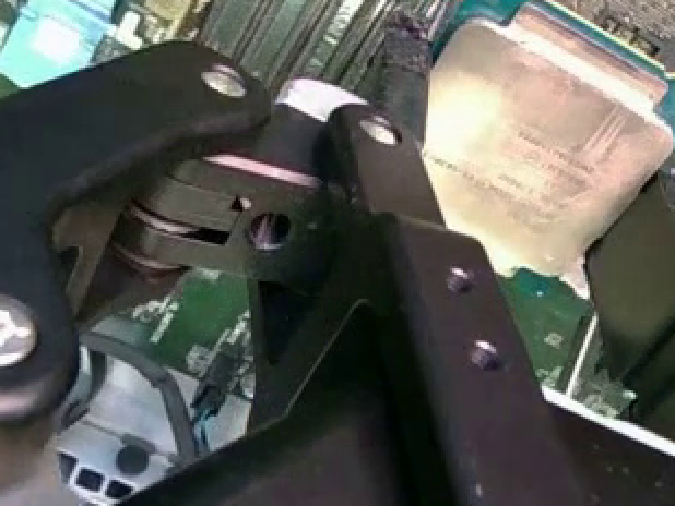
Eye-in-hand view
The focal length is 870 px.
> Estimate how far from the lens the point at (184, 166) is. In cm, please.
Around 10.0cm
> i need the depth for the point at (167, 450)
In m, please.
Around 0.302m
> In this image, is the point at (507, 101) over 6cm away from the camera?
Yes
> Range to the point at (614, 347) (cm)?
Around 13.6cm
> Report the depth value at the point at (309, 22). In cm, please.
Around 18.1cm
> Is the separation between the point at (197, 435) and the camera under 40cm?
Yes
